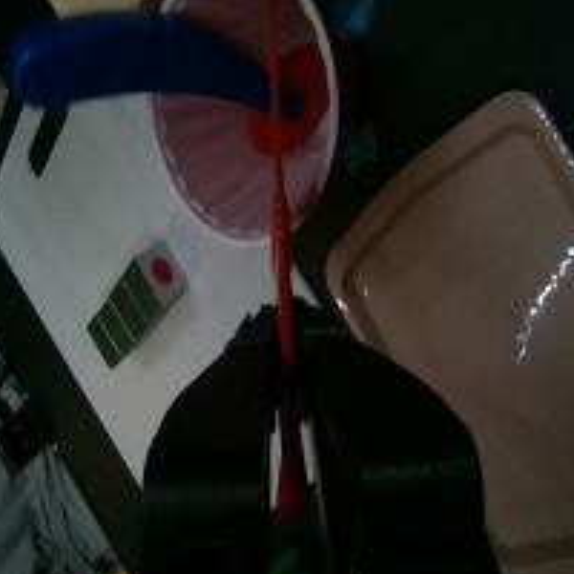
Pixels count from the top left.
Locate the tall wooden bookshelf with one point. Not in this picture.
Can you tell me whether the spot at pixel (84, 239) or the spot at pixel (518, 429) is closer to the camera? spot at pixel (518, 429)
